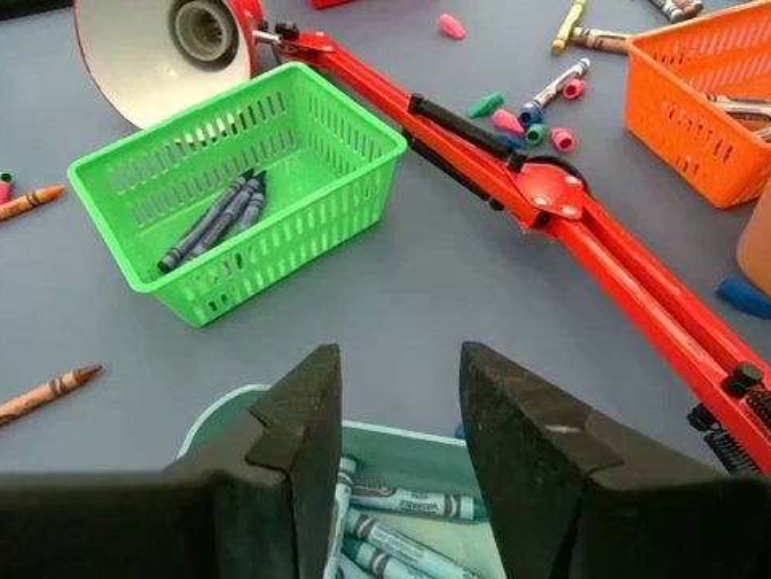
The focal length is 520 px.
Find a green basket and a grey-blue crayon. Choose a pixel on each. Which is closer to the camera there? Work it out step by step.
Green basket: pixel (281, 126), depth ~ 33.8 cm
Grey-blue crayon: pixel (185, 243), depth ~ 30.4 cm
Comparison: 30.4 < 33.8
Closer: grey-blue crayon
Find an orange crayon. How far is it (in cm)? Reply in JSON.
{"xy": [71, 380], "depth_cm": 25.9}
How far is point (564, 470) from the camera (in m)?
0.065
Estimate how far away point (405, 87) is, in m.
0.394
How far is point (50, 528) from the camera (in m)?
0.036
